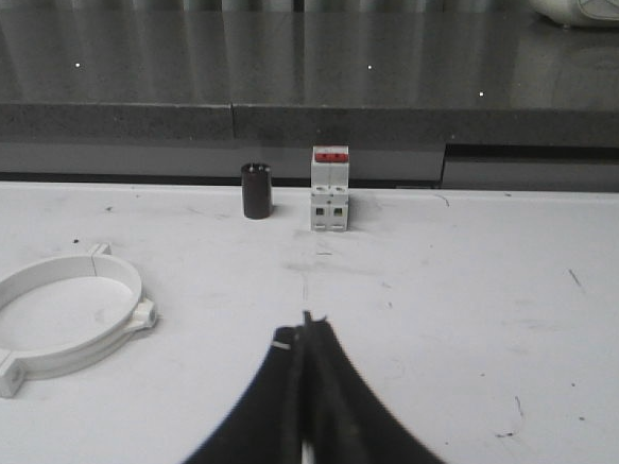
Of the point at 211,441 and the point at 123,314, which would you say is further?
the point at 123,314

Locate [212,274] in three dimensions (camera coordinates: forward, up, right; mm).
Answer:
(449, -37, -83)

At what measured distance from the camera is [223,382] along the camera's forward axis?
34.6 cm

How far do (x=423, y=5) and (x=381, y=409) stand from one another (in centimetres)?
114.0

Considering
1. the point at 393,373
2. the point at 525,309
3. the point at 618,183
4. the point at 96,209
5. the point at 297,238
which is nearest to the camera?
the point at 393,373

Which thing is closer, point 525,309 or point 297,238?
point 525,309

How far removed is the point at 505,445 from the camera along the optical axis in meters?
0.307

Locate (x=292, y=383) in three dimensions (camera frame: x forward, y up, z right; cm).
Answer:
(8.7, -2.5, -0.3)

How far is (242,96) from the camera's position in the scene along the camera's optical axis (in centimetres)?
57.3

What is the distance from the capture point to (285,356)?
96mm

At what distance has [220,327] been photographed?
39.2 cm

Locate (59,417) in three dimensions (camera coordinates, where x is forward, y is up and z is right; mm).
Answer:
(321, -113, -153)

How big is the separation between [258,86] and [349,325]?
32.8 centimetres

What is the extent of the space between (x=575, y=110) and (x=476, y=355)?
0.997 feet

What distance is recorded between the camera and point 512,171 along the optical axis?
1.901 feet

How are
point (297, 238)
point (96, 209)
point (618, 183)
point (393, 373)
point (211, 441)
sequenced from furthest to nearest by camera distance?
1. point (618, 183)
2. point (96, 209)
3. point (297, 238)
4. point (393, 373)
5. point (211, 441)

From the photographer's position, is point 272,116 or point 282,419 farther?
point 272,116

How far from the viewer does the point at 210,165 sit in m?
0.593

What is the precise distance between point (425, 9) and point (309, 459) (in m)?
1.129

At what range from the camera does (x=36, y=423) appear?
0.318m

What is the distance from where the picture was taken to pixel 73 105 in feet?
1.786

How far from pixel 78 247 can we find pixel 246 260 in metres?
0.161

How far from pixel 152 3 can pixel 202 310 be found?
0.769m
